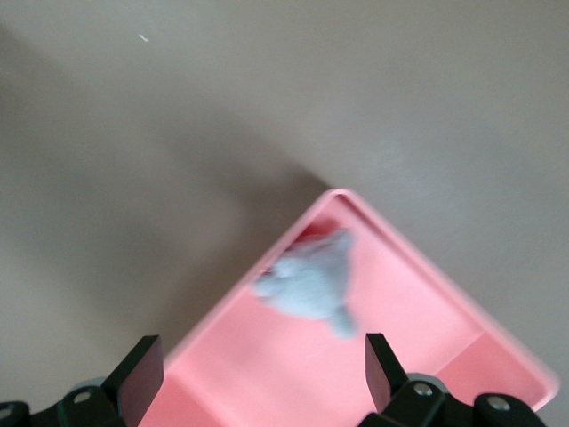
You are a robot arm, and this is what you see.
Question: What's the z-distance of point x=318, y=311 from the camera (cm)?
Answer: 31.9

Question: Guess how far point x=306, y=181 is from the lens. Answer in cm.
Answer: 36.8

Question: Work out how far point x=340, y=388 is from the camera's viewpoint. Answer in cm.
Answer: 39.4

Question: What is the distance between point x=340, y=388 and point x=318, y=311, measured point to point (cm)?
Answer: 13.7

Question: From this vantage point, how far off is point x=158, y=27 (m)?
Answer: 0.367

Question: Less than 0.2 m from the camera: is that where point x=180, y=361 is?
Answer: no

